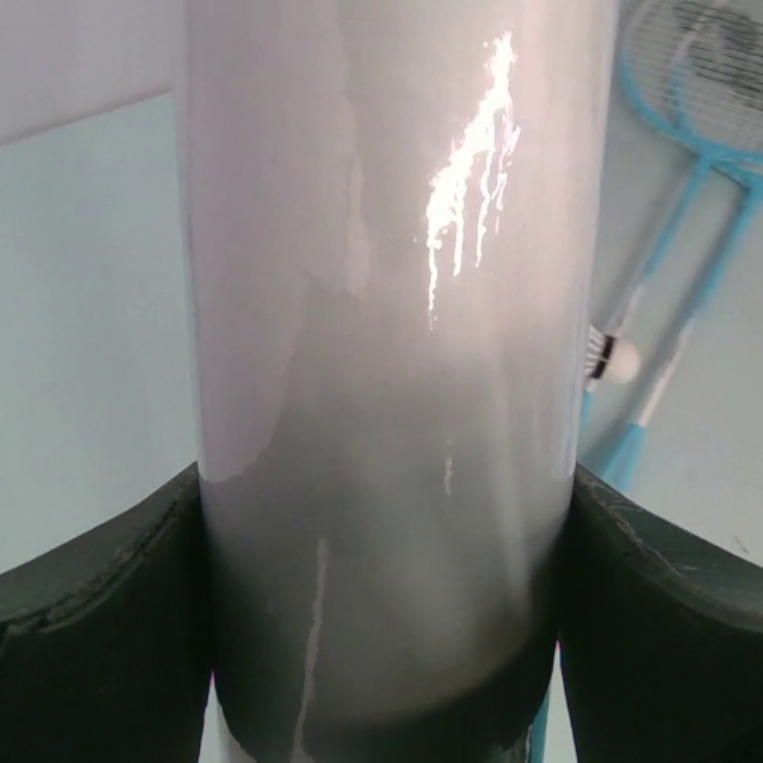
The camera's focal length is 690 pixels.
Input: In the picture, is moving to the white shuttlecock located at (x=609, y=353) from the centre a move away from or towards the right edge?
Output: Towards.
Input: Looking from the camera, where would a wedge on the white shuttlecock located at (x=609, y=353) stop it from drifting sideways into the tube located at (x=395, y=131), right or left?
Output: Left.
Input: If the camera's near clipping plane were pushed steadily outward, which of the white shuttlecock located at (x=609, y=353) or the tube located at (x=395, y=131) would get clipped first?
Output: The tube.
